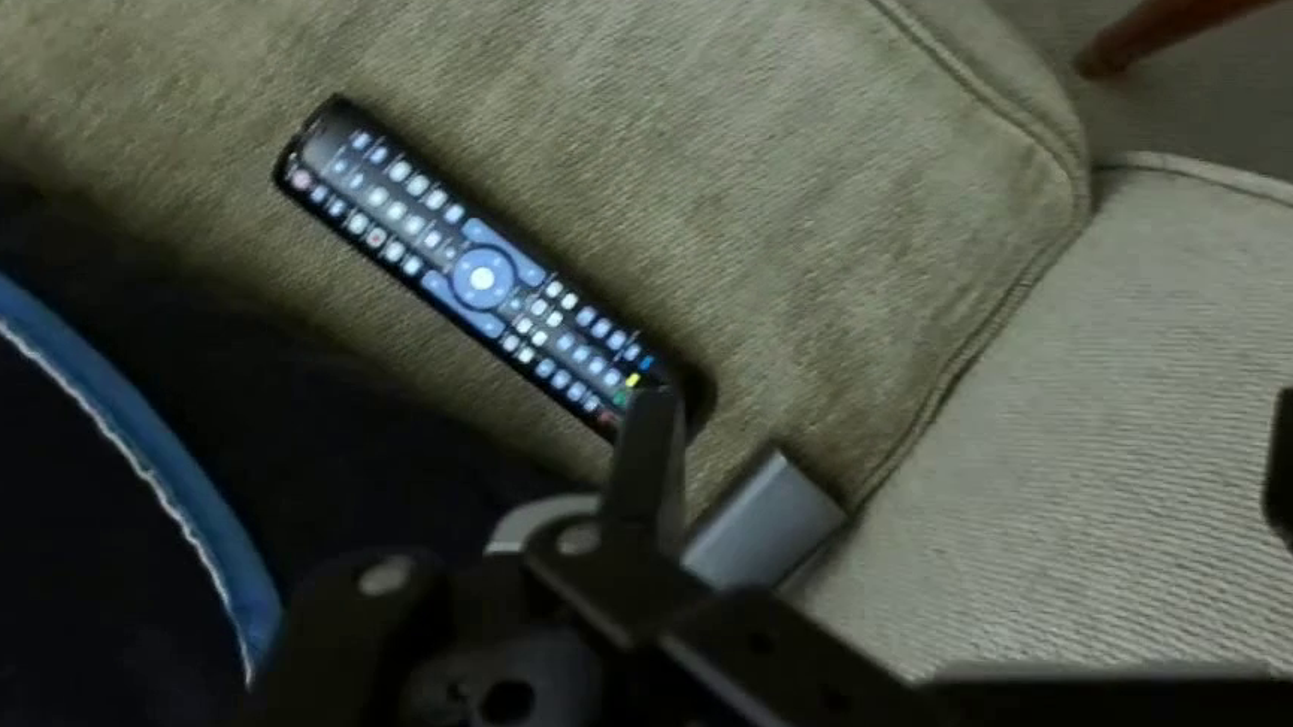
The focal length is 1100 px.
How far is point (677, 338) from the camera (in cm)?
49.1
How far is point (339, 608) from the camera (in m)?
0.103
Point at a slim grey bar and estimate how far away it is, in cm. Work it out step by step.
Position in the image: (769, 518)
Endpoints: (722, 497), (799, 569)
Size in the image = sqrt((799 - 722)^2 + (569 - 497)^2) = 105 px
True size: about 5.1 cm
Depth = focal length * true size / size in the image = 1100 * 5.1 / 105 = 53.4 cm
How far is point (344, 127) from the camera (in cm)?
47.4
